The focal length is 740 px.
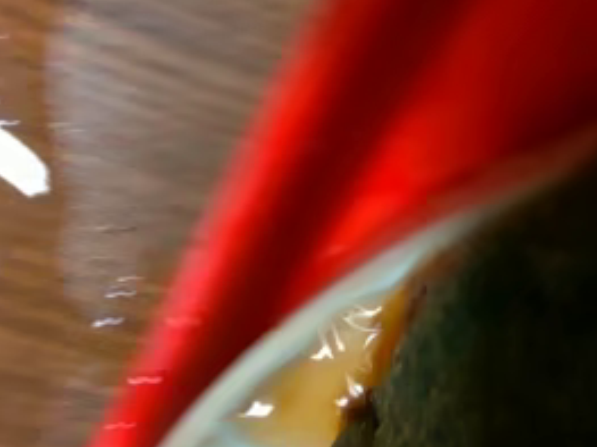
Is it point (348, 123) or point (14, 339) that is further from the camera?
point (14, 339)

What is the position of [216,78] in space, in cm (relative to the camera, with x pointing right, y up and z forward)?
(-0.8, 1.6, 8.1)

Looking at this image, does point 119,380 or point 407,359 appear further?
point 119,380

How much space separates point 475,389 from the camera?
0.07 meters

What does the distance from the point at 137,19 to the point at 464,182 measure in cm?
3.9

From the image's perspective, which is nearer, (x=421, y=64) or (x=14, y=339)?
(x=421, y=64)

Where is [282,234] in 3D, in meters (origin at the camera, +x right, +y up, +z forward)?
(-0.001, -0.001, 0.089)

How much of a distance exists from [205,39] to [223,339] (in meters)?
0.04

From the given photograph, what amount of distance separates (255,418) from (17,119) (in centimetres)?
4.8

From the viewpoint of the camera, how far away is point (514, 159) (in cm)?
8.1

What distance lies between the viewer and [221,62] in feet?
0.26

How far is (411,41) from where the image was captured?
76 millimetres

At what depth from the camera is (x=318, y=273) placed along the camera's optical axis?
91 mm

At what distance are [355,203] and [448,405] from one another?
0.03 meters

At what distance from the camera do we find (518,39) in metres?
0.07

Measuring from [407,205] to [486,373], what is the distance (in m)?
0.02

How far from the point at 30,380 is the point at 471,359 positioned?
0.210 ft

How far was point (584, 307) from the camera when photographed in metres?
0.07

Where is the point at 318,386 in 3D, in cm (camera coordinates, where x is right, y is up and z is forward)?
(0.3, -2.1, 9.7)

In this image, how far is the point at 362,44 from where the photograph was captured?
0.08 m

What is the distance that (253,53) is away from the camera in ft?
0.26
